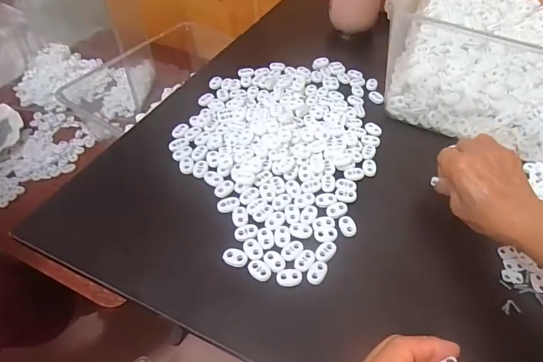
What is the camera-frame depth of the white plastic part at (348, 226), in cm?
36.2
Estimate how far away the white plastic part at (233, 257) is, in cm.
33.2
